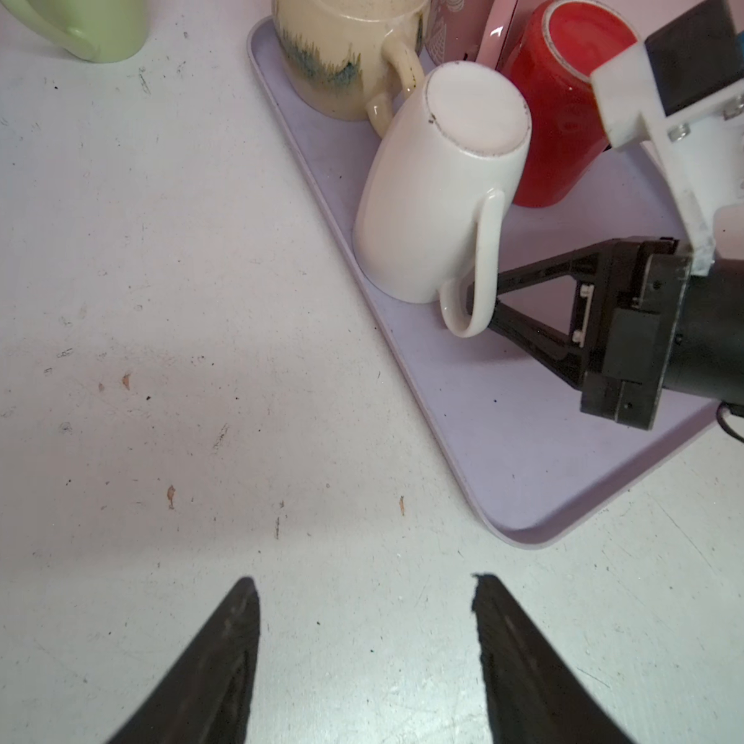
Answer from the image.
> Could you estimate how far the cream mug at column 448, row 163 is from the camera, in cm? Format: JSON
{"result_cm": 18.8}
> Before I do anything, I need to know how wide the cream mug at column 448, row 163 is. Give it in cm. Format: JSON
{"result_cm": 7.5}
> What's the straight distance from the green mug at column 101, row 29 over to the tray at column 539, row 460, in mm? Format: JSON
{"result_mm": 370}
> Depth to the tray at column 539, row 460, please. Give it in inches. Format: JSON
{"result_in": 9.9}
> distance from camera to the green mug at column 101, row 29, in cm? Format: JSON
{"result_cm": 26.1}
